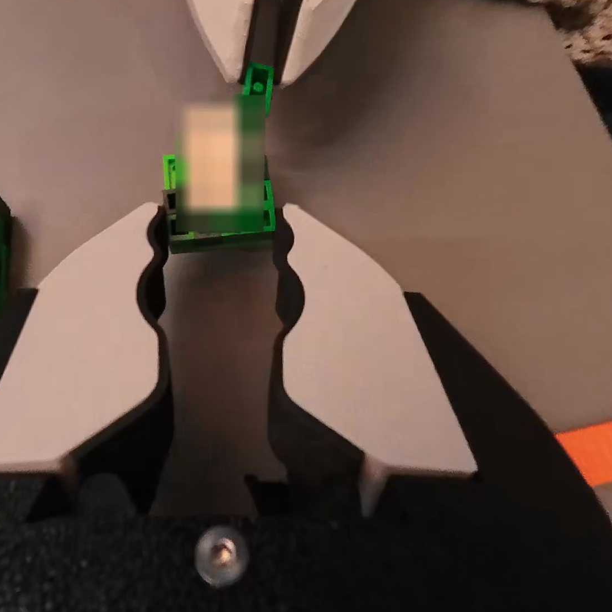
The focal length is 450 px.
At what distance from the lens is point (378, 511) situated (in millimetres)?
74

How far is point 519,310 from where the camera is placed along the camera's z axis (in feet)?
0.619

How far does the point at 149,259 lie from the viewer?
0.318 ft

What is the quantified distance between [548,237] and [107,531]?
0.200 meters

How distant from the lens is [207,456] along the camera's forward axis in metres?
0.144

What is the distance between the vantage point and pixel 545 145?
0.220 metres

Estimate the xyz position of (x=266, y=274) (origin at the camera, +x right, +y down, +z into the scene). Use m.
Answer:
(-0.016, -0.013, 0.167)

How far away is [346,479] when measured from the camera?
7.2 centimetres

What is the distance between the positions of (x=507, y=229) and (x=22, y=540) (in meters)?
0.196

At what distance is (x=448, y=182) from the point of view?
0.659ft

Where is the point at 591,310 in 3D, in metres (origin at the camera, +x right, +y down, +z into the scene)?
(0.103, -0.002, 0.196)

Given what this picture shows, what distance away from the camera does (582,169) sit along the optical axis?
22.0 centimetres

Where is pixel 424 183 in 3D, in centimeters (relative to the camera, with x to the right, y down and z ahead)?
(4.7, -5.4, 19.8)

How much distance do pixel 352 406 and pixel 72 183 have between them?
14.2 centimetres

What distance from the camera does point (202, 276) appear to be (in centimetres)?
16.0

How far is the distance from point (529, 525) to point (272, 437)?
3.6 centimetres
